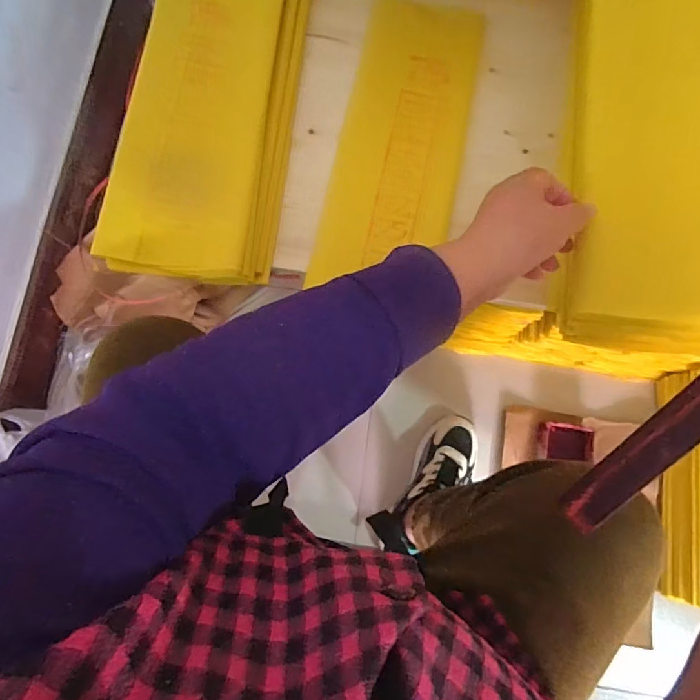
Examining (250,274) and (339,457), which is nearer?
(250,274)

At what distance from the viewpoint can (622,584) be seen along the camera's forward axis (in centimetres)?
37.4

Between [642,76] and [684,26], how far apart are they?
49mm

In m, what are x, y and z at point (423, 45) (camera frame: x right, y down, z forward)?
(0.079, -0.331, 0.498)

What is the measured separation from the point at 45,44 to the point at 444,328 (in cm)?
90.0

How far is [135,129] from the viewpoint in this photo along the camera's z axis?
1.458 ft

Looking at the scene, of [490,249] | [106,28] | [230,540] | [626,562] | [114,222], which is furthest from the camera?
[106,28]

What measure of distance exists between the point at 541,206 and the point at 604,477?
0.181m

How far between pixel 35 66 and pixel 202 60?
49.3 cm

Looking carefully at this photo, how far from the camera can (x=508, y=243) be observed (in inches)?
11.54

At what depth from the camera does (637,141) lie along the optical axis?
1.308ft

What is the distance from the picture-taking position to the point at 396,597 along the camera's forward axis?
21.0 centimetres

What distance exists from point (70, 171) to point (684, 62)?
3.026ft

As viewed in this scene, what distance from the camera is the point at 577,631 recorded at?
14.69 inches

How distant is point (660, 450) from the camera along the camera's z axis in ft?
0.735

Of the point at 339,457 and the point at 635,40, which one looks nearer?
the point at 635,40

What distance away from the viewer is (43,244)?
79.2 centimetres

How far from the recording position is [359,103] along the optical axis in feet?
1.578

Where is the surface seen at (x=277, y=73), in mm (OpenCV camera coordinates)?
(-76, -291, 478)

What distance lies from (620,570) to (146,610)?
37.1cm

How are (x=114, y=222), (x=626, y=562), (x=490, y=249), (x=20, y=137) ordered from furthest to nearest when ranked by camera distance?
(x=20, y=137) > (x=114, y=222) > (x=626, y=562) > (x=490, y=249)

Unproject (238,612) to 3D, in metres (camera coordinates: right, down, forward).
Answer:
(-0.049, 0.116, 0.201)

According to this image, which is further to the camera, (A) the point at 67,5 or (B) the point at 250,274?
(A) the point at 67,5
